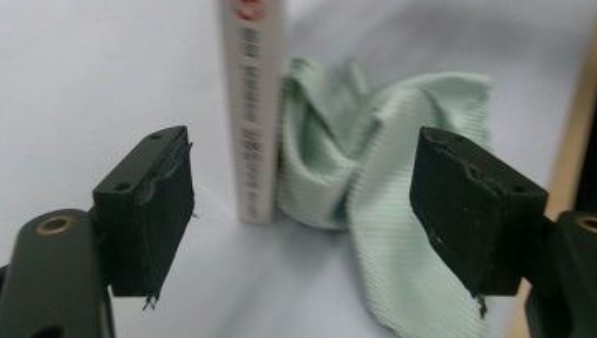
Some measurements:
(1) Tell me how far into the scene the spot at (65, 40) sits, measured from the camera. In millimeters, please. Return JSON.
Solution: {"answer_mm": 229}
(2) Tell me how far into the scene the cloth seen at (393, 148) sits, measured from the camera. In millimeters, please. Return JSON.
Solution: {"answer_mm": 171}
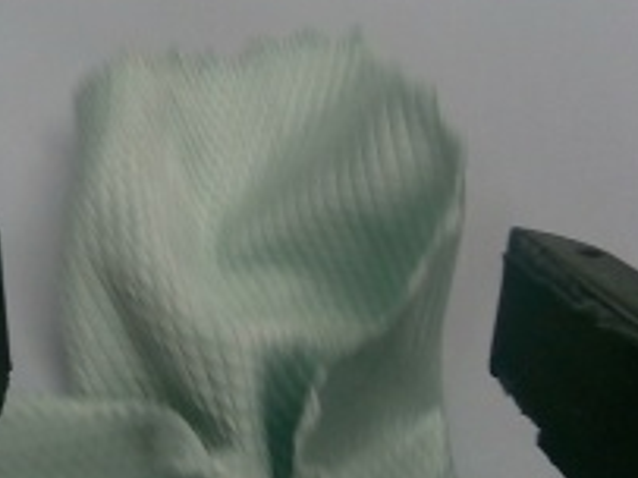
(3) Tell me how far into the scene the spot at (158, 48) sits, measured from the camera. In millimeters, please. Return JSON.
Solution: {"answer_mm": 168}
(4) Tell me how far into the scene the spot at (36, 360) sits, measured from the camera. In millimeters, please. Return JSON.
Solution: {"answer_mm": 129}
